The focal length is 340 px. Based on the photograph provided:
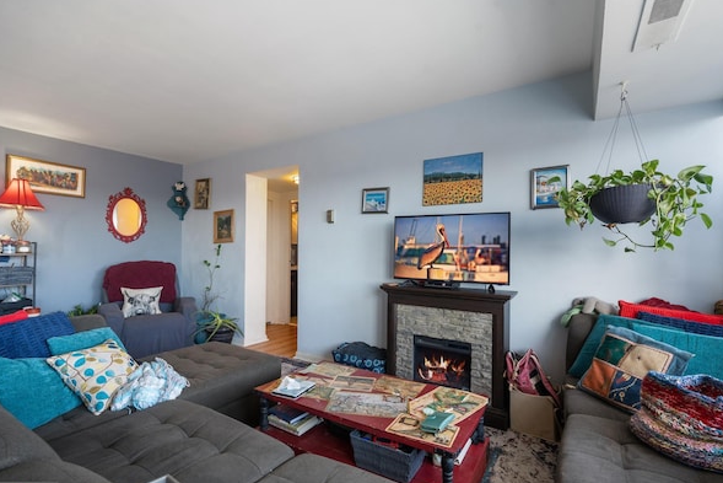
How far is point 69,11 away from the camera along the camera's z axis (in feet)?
6.23

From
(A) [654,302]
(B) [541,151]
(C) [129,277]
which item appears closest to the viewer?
(A) [654,302]

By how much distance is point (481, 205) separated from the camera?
9.20ft

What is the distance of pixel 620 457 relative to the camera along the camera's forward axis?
50.6 inches

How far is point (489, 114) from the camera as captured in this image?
2814mm

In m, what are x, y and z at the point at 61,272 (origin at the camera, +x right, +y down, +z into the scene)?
(-3.48, 0.36, 4.03)

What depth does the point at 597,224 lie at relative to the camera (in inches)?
93.1

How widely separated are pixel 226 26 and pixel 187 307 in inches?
122

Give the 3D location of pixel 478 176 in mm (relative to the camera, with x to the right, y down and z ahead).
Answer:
(968, -535, 2825)

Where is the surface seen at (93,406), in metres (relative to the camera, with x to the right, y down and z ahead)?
(-1.27, 0.79, 1.63)

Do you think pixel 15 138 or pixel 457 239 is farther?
pixel 15 138

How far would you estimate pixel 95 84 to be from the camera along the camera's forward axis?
2703mm

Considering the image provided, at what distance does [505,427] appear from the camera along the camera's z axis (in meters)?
2.26

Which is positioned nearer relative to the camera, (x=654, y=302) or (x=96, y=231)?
(x=654, y=302)

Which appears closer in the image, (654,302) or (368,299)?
(654,302)

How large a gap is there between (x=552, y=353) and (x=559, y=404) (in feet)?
1.46

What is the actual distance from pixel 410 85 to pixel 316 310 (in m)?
2.37

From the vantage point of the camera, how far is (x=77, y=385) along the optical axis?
1.66 meters

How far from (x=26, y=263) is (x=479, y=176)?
476 centimetres

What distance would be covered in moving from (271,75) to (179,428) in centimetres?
231

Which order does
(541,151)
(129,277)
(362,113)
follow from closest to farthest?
(541,151), (362,113), (129,277)

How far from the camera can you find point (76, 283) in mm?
4141

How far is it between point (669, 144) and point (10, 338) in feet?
12.8
